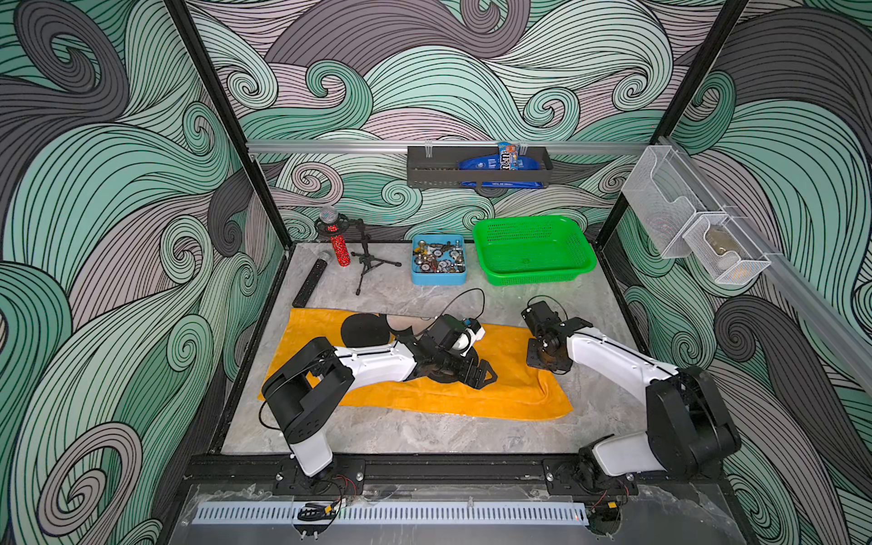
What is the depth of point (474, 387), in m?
0.741
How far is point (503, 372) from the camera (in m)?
0.911
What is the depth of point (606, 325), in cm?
101.2
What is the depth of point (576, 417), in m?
0.837
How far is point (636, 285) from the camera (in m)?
1.080
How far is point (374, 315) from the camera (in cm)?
101.1
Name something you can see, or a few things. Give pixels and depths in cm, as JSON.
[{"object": "black base frame rail", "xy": [560, 471], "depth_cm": 73.6}, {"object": "black mini tripod", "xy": [368, 261], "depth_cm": 109.3}, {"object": "blue tray of small parts", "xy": [440, 260], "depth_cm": 117.4}, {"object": "green plastic basket", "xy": [552, 250], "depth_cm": 120.5}]
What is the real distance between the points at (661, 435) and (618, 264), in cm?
84.1
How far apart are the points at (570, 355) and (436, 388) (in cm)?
38.8
